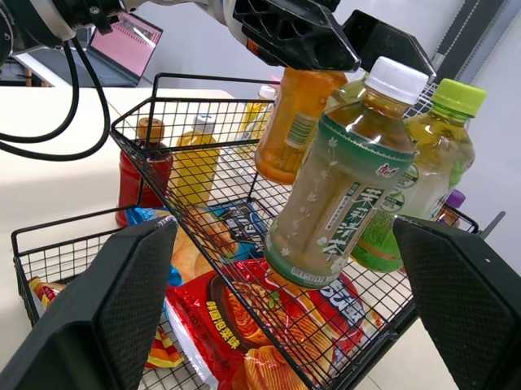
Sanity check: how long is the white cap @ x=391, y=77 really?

Physically, the white cap @ x=391, y=77 is about 0.027 m in length.

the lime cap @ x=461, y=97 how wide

From the image, the width of the lime cap @ x=461, y=97 is estimated at 0.016 m.

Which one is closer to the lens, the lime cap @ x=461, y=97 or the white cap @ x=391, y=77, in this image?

Comparing the lime cap @ x=461, y=97 with the white cap @ x=391, y=77, the nearer to the camera is the white cap.

